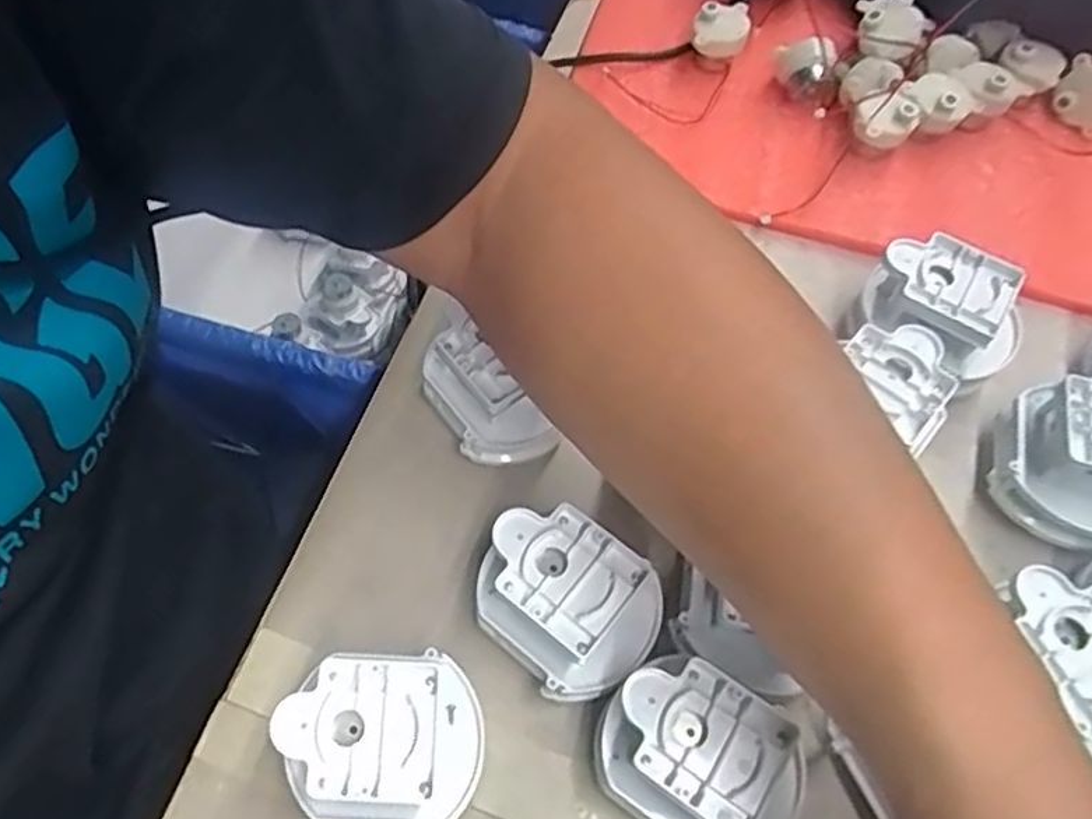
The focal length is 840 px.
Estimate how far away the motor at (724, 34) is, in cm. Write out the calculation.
Opposite edges: (691, 27), (751, 27)
Actual size ≈ 3.5 cm
Size in the image = 751 - 691 = 60 px
Distance from the camera = focal length * actual size / size in the image = 840 * 3.5 / 60 = 49.0 cm
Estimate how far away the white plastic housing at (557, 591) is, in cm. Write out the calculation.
Opposite edges: (568, 503), (568, 702)
Actual size ≈ 7.8 cm
Size in the image = 702 - 503 = 199 px
Distance from the camera = focal length * actual size / size in the image = 840 * 7.8 / 199 = 32.9 cm
